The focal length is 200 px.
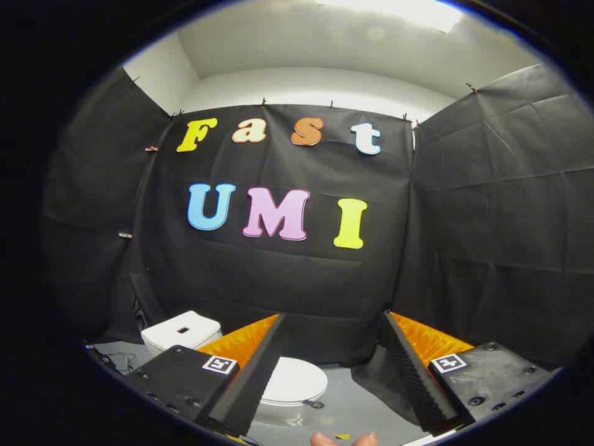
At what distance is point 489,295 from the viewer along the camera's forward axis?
440mm

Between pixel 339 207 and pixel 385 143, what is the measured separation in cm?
60.9

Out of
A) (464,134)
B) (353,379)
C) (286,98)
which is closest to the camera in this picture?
(464,134)

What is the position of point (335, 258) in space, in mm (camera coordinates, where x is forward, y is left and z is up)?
(1049, -202, -217)

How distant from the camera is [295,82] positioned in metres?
1.429

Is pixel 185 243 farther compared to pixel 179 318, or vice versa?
pixel 185 243

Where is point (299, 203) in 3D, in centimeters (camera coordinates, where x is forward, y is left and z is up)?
(112.1, -1.0, 12.4)

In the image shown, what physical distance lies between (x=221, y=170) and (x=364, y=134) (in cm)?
95.2

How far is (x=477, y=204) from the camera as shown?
596 mm

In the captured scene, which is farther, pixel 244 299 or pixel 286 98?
pixel 286 98

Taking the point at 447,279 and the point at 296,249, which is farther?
the point at 296,249

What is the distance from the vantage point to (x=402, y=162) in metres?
1.118

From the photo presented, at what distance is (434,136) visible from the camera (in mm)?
919

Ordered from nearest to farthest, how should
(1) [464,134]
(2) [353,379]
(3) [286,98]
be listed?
1. (1) [464,134]
2. (2) [353,379]
3. (3) [286,98]

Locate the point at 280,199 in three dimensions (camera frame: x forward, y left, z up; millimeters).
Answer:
(1136, 95, 149)

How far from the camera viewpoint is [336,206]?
1100 millimetres

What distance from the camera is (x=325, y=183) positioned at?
1134 millimetres

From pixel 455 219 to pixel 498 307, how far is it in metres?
0.498

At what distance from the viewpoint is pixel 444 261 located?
0.722m

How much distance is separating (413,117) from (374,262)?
1357mm

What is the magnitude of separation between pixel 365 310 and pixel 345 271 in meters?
0.297

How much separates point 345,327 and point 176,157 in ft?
5.641

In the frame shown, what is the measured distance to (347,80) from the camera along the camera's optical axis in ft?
4.794
